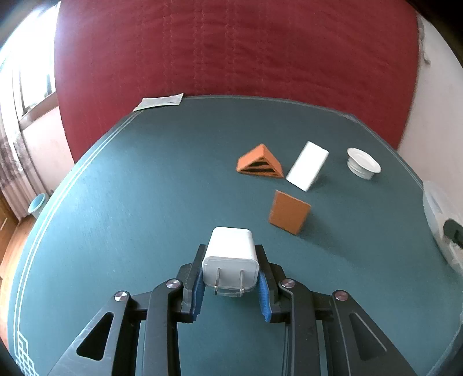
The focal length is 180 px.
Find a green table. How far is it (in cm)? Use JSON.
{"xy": [145, 202], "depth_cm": 17.2}
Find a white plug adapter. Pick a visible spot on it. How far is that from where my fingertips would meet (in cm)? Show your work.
Where the fingertips would meet: pixel (232, 246), depth ≈ 13.1 cm
White plug adapter: pixel (230, 254), depth ≈ 8.2 cm
Ahead = object depth - fingertip depth = 8.2 - 13.1 = -4.9 cm
Right of the fingertips ≈ -0.1 cm
Down from the fingertips ≈ -0.9 cm
Total distance = sqrt(ahead^2 + right^2 + down^2) = sqrt((-4.9)^2 + (-0.1)^2 + (-0.9)^2) = 5.0 cm
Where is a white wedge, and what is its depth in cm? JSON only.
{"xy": [307, 165], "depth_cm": 19.6}
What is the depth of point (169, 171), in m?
0.21
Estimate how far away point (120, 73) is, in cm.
43.0
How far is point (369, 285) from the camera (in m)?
0.11
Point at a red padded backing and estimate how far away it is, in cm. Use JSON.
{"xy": [231, 52], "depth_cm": 42.5}
